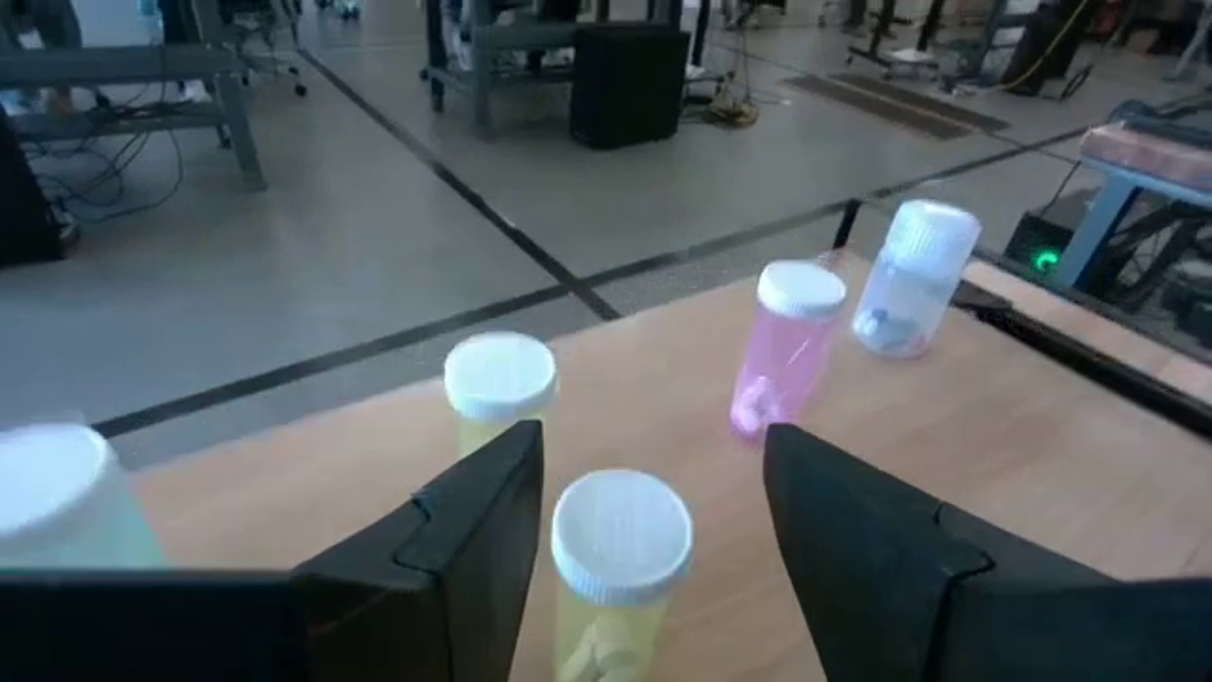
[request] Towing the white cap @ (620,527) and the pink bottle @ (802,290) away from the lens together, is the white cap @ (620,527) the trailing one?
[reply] yes
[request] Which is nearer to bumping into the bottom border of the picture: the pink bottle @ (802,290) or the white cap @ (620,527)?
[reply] the white cap
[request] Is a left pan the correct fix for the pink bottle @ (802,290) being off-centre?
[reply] no
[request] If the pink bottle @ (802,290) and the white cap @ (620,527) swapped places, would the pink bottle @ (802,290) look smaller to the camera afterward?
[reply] no
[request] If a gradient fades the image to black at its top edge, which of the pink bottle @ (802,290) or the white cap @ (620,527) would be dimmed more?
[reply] the pink bottle
